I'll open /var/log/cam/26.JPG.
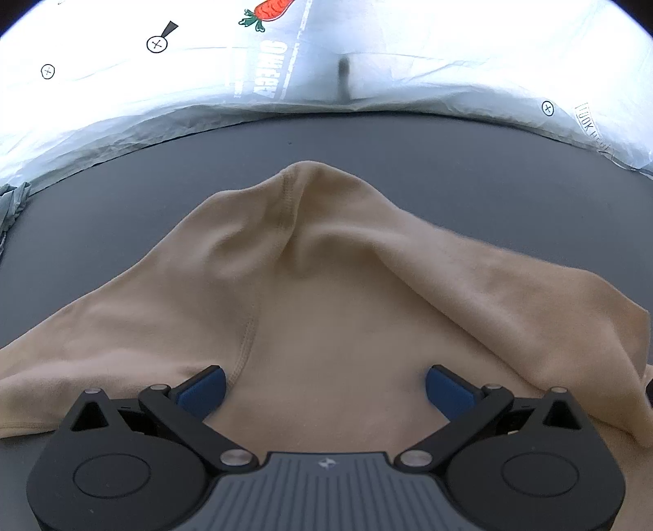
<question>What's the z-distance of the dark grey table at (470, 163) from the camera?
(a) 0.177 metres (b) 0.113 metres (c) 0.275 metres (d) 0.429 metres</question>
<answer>(c) 0.275 metres</answer>
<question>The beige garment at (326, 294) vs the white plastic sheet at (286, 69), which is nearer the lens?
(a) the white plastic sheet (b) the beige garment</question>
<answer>(b) the beige garment</answer>
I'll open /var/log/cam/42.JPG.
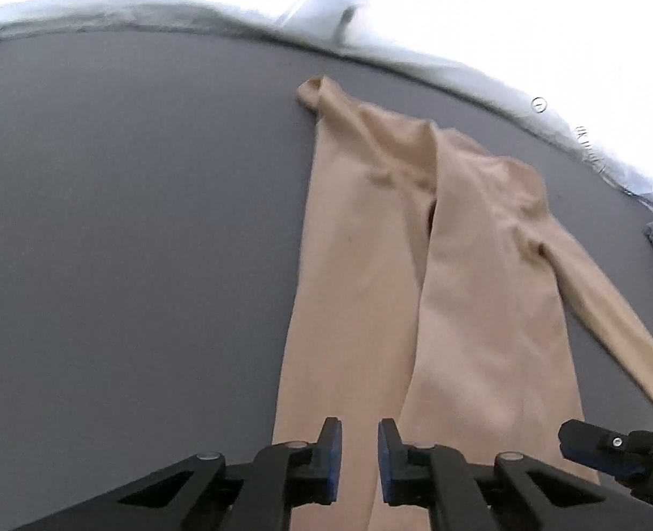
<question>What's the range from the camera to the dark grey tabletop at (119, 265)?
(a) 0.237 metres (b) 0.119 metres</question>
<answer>(a) 0.237 metres</answer>
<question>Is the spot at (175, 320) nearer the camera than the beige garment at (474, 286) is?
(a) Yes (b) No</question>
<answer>(a) Yes</answer>
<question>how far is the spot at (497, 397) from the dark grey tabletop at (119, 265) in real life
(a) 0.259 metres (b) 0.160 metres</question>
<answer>(a) 0.259 metres</answer>
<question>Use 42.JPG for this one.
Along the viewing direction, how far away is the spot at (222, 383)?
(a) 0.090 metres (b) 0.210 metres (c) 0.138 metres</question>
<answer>(b) 0.210 metres</answer>
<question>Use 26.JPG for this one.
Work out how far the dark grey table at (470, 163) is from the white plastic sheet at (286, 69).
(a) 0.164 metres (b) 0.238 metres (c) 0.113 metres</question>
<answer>(b) 0.238 metres</answer>
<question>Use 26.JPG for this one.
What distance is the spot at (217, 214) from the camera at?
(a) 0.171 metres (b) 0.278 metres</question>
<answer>(a) 0.171 metres</answer>
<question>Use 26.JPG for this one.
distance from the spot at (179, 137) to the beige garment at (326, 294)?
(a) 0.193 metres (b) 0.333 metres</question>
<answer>(b) 0.333 metres</answer>
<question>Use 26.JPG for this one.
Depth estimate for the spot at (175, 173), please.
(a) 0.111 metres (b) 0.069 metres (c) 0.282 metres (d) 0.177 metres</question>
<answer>(c) 0.282 metres</answer>
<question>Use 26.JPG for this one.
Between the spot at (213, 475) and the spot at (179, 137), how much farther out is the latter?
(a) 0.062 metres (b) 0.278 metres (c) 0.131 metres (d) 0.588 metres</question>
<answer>(b) 0.278 metres</answer>
